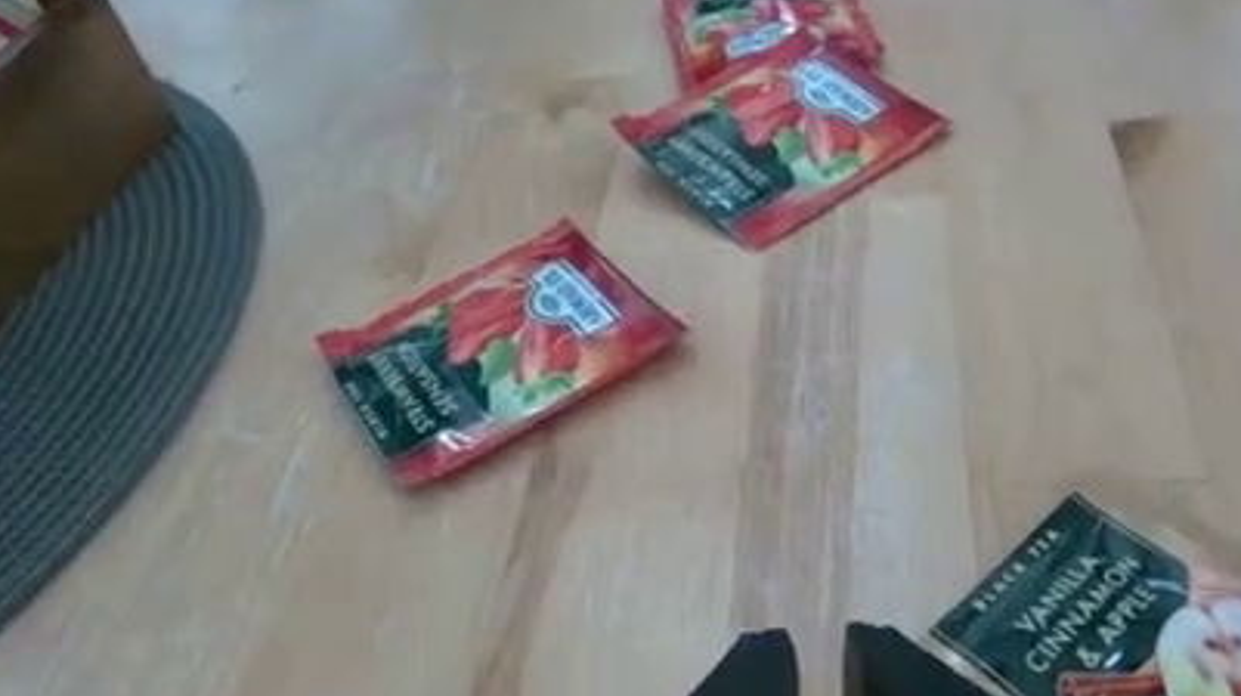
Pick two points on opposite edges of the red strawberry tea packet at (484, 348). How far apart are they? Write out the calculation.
Actual span ≈ 7.3 cm
Opposite edges: (359, 419), (621, 273)
Span in pixels = √((621 − 359)² + (419 − 273)²) = 300 px
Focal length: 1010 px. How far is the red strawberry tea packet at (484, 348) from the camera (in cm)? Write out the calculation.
Depth = focal length × actual span / span in pixels = 1010 × 7.3 / 300 = 24.6 cm
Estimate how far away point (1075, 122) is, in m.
0.282
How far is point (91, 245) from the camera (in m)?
0.302
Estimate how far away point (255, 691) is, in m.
0.194
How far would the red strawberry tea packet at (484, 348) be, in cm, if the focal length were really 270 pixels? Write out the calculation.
Depth = focal length × actual span / span in pixels = 270 × 7.3 / 300 = 6.6 cm
